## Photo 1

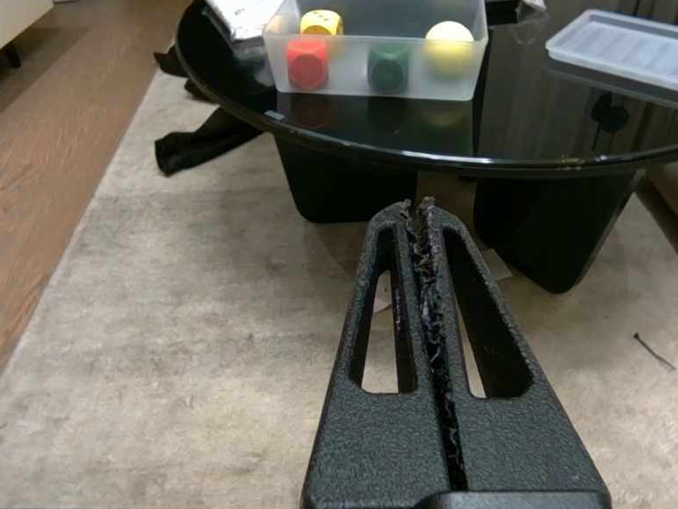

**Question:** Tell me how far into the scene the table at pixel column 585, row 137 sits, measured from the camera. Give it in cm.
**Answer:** 59.8 cm

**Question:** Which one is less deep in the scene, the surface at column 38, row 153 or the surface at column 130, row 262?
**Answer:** The surface at column 130, row 262

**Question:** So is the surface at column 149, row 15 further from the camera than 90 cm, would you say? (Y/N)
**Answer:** Y

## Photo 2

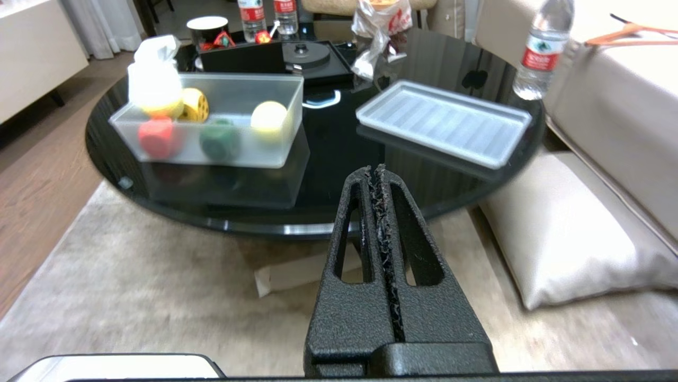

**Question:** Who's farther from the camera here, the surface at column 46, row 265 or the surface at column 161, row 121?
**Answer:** The surface at column 46, row 265

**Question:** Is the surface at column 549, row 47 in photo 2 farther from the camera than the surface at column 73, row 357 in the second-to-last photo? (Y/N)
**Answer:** N

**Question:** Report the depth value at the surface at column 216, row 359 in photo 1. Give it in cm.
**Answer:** 92.0 cm

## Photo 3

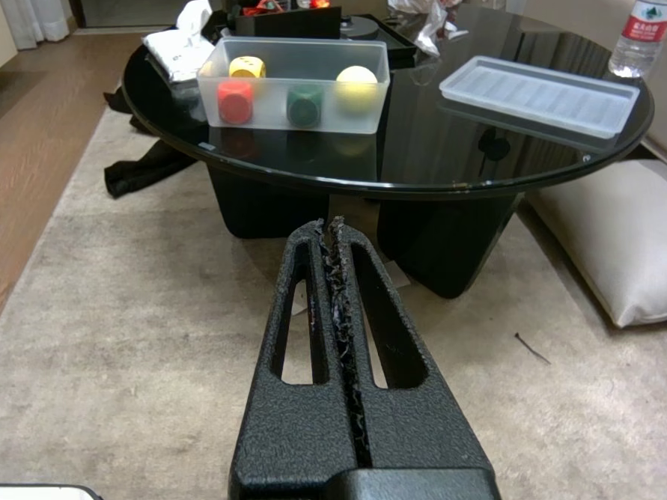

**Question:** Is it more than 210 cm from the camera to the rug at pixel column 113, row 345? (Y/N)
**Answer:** N

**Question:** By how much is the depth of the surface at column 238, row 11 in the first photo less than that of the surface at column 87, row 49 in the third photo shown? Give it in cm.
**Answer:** 129.3 cm

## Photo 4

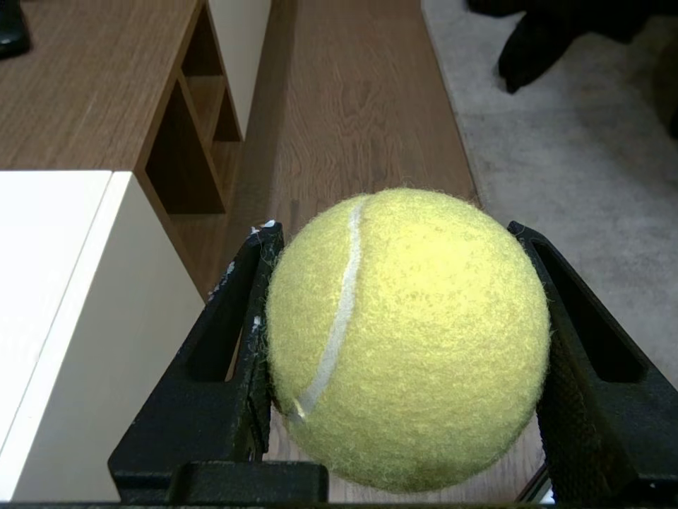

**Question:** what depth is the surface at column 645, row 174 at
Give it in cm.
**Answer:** 96.0 cm

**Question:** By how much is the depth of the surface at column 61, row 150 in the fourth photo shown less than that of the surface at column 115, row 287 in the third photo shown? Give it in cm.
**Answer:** 53.8 cm

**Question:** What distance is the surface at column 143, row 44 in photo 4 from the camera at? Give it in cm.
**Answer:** 55.6 cm

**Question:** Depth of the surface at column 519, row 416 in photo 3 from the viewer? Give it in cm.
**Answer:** 84.5 cm

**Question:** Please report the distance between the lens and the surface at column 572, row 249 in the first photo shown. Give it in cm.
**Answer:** 89.1 cm

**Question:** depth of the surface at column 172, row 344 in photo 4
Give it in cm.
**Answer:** 53.9 cm

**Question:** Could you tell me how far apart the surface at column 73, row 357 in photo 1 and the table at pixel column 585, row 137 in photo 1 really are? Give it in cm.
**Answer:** 81.8 cm

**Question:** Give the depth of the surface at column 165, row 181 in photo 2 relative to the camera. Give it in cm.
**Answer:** 50.7 cm

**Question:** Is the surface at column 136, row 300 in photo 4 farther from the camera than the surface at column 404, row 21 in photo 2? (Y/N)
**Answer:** N

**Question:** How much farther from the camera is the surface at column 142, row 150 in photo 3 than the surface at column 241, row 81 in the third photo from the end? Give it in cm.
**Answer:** 83.7 cm

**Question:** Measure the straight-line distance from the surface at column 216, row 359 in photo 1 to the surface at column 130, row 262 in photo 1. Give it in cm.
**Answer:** 30.8 cm

